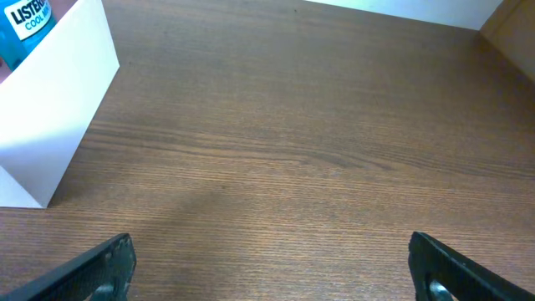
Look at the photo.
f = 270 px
In which direction and by how much should the end effector translate sideways to align with the mouthwash label near [28, 13]? In millimetres, please. Use a full sentence.
=> I need to move sideways to line up with the mouthwash label near [28, 13], and the move is 185mm to the left.
Please tell me the depth of the mouthwash label near [28, 13] as seen from the camera. In millimetres, please. Use a full sentence.
=> Along the camera's viewing axis, the mouthwash label near [28, 13] is 210mm out.
In the picture from the camera on the wrist, what's the up/down difference between the mouthwash label near [28, 13] and the gripper's direction line? In millimetres, please. Use a full sentence.
=> In the wrist camera image, the vertical offset of the mouthwash label near [28, 13] from the gripper's pointing line is 80mm up.
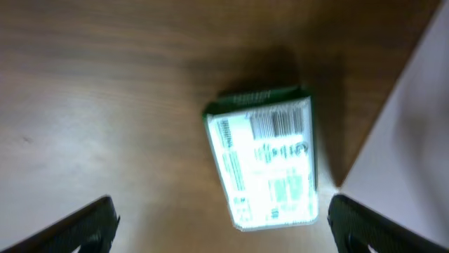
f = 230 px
In which direction and by how much should the end effector translate sideways to align with the green-and-white Dettol soap box near [259, 122]? In millimetres, please. Use a full sentence.
=> I need to move sideways to line up with the green-and-white Dettol soap box near [259, 122], and the move is 20mm to the right.
Please tell me the depth of the green-and-white Dettol soap box near [259, 122] as seen from the camera. In millimetres, please. Use a full sentence.
=> Along the camera's viewing axis, the green-and-white Dettol soap box near [259, 122] is 127mm out.
In the picture from the camera on the wrist, what's the up/down difference between the green-and-white Dettol soap box near [259, 122] and the gripper's direction line? In millimetres, please. Use a full sentence.
=> In the wrist camera image, the vertical offset of the green-and-white Dettol soap box near [259, 122] from the gripper's pointing line is 18mm up.
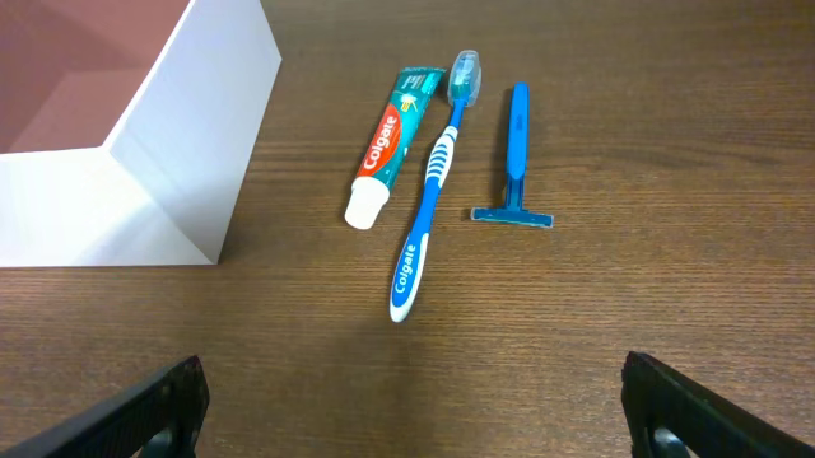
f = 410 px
In which direction and by how much should the end effector translate sideways to align with the toothbrush near [465, 74]? In millimetres, please. Use a full sentence.
=> I need to move sideways to line up with the toothbrush near [465, 74], and the move is 39mm to the right.
Please tell me the depth of the toothpaste near [420, 78] as seen from the camera. In millimetres, please. Use a full sentence.
=> Along the camera's viewing axis, the toothpaste near [420, 78] is 288mm out.
In the picture from the camera on the wrist, what's the up/down difference between the toothpaste near [420, 78] and the gripper's direction line? In millimetres, please. Use a full sentence.
=> In the wrist camera image, the vertical offset of the toothpaste near [420, 78] from the gripper's pointing line is 46mm up.
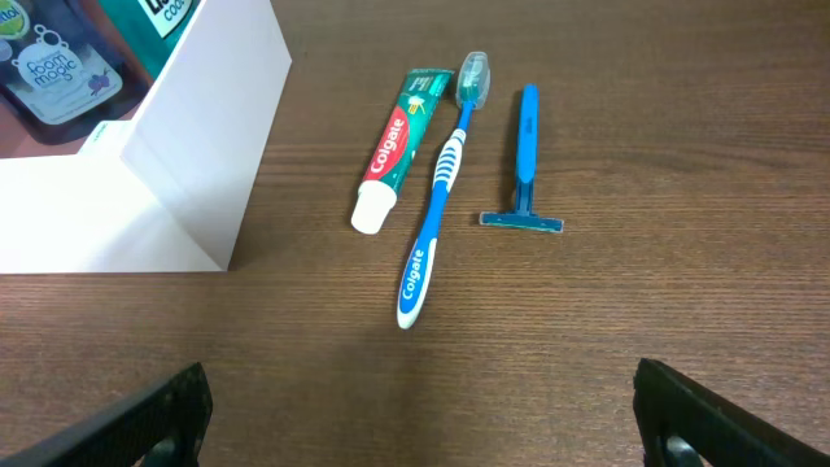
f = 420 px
In which direction and by how much should the end effector translate sideways to align with the blue razor near [520, 219]? In millimetres, please. Use a full sentence.
=> I need to move sideways to line up with the blue razor near [520, 219], and the move is 57mm to the right.
Please tell me the depth of the blue razor near [520, 219] as seen from the camera. In millimetres, please. Use a full sentence.
=> Along the camera's viewing axis, the blue razor near [520, 219] is 224mm out.
In the picture from the camera on the wrist, what's the up/down difference between the toothbrush near [474, 77] and the gripper's direction line? In millimetres, please. Use a full sentence.
=> In the wrist camera image, the vertical offset of the toothbrush near [474, 77] from the gripper's pointing line is 49mm up.
